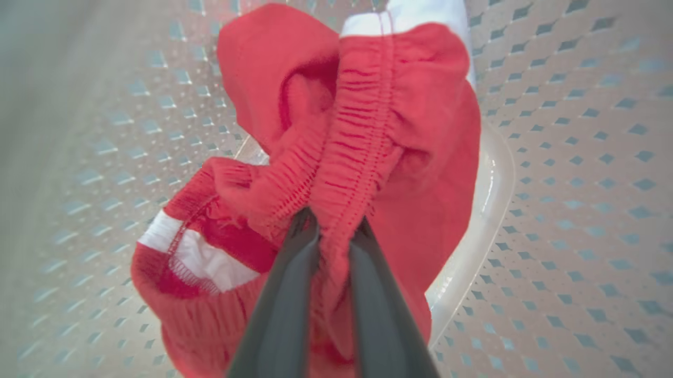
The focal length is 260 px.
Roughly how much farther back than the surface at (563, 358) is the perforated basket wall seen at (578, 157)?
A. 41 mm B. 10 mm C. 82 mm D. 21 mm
D

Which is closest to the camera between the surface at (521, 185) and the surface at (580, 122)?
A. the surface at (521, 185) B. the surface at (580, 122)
B

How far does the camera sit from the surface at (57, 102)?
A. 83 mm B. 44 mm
A

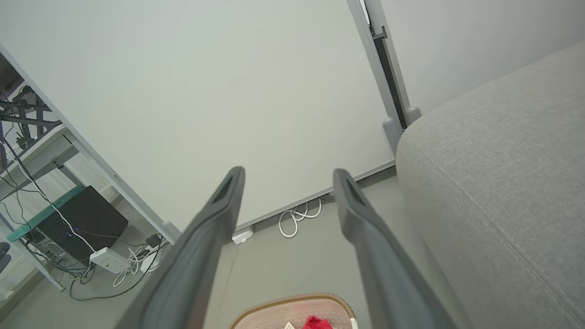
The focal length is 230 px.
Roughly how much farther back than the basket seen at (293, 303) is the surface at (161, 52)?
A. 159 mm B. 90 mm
A

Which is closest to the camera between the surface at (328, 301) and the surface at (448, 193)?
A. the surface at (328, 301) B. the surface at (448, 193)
B

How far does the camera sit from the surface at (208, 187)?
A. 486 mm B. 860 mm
B

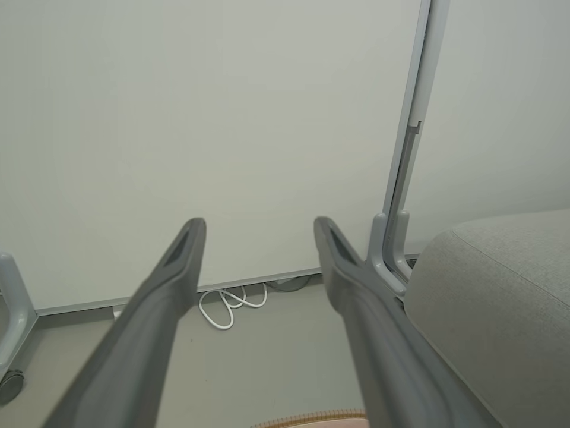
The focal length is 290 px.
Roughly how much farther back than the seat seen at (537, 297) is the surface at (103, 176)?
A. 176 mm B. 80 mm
A

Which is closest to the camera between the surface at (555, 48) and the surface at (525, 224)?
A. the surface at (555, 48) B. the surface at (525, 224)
B

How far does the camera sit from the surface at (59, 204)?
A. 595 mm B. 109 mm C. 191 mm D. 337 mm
A

